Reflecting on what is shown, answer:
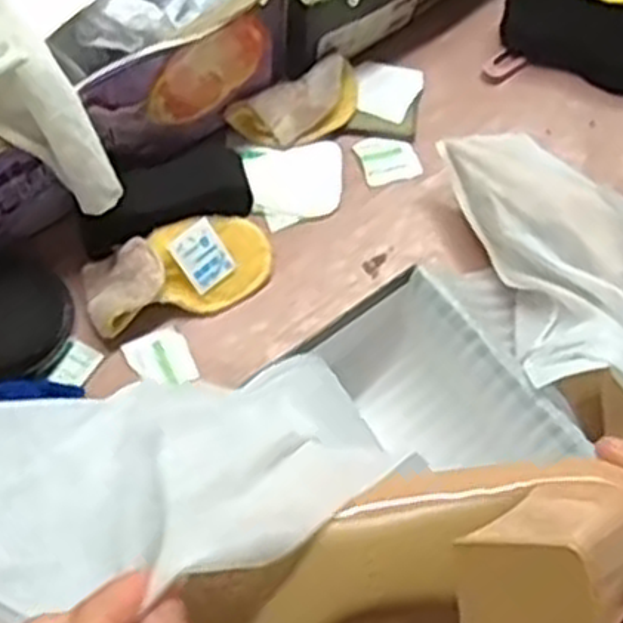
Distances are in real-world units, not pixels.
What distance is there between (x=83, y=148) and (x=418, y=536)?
363 mm

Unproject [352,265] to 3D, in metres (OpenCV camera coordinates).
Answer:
(0.030, -0.034, 0.735)

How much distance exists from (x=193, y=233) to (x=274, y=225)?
7.8 cm

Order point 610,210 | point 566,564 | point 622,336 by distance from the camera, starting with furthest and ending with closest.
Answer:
point 610,210 → point 622,336 → point 566,564

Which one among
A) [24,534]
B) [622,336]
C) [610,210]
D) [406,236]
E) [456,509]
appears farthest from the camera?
[406,236]

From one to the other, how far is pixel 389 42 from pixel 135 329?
1.096 feet

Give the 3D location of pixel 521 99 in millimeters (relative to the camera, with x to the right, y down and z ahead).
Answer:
(168, -170, 807)

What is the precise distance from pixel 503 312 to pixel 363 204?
0.135 m

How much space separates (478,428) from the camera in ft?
2.043

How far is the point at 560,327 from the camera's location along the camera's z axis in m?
0.639

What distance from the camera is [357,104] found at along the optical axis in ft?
2.577

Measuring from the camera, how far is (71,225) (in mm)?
709

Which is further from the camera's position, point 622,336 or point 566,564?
point 622,336

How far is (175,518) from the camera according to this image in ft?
1.119

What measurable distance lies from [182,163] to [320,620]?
1.347ft

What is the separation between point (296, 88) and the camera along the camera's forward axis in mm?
754

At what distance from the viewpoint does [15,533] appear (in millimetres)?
425

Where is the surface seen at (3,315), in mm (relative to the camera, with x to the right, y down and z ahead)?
(-220, 3, 696)

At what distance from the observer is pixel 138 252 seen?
2.255 ft

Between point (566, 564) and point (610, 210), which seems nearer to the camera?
point (566, 564)

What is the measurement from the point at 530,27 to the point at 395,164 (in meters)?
0.165

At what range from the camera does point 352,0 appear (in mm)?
700

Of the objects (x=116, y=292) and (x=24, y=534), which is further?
(x=116, y=292)
